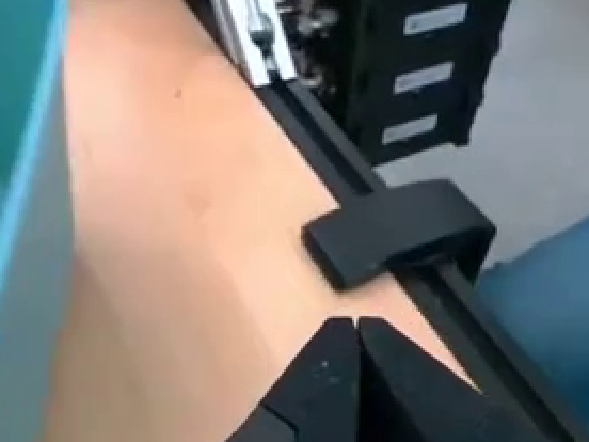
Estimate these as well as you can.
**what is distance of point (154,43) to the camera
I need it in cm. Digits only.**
29.6

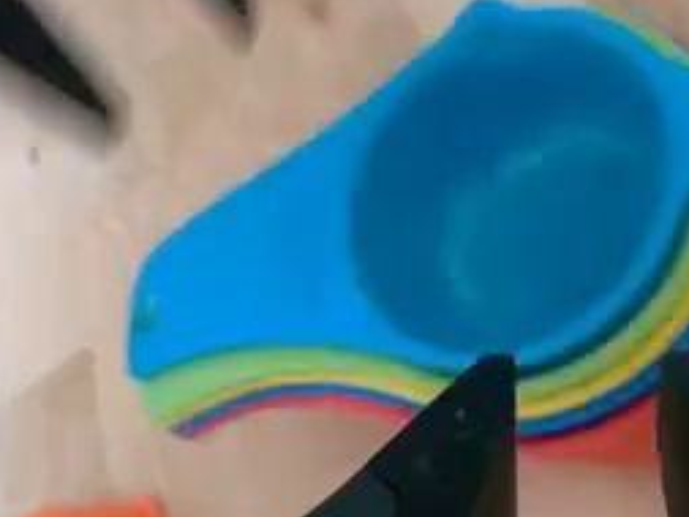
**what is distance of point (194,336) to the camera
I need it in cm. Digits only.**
18.2

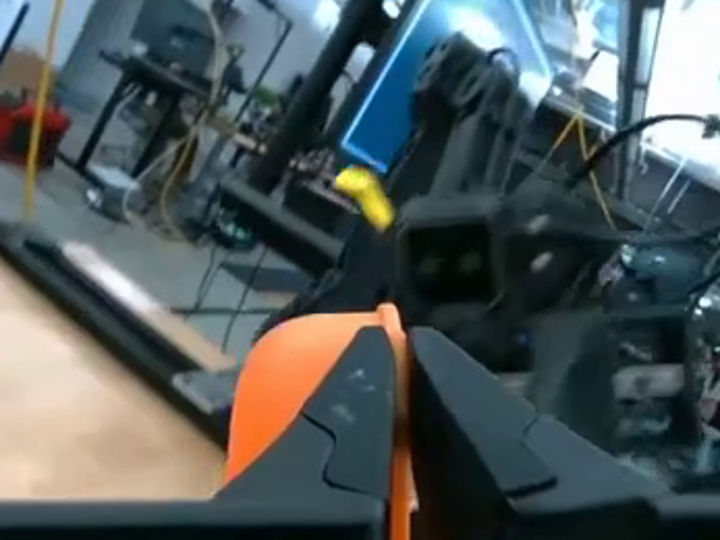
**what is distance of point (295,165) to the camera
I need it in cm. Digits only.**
117.4

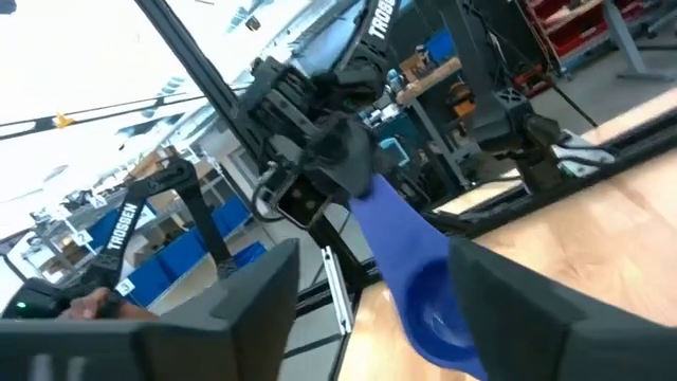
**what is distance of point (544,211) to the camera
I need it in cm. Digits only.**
50.2

